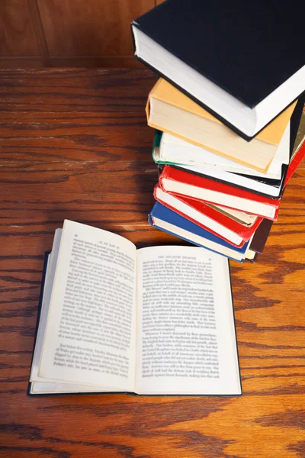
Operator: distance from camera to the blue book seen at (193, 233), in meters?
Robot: Estimated at 0.921 m.
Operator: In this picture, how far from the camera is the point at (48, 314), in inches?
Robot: The camera is 32.5 in from the point at (48, 314).
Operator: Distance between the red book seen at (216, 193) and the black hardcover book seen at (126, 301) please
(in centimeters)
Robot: Best guess: 17.7 cm.
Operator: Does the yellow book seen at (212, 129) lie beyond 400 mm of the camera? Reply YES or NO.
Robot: YES
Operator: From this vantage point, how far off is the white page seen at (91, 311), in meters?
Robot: Somewhere near 0.846 m.
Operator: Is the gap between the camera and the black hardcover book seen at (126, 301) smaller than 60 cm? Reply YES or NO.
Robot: NO
